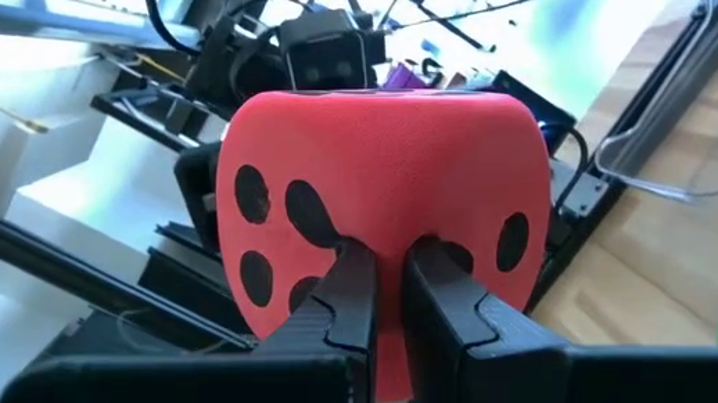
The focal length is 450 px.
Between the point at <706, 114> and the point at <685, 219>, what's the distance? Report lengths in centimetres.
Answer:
13.6 centimetres
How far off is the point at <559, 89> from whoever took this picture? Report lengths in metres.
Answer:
2.727 metres
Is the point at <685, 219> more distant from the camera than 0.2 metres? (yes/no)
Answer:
yes
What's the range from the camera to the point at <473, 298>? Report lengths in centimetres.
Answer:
7.4 centimetres
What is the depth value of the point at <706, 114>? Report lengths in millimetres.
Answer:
507 millimetres
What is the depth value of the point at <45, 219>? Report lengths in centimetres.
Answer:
365.4 centimetres
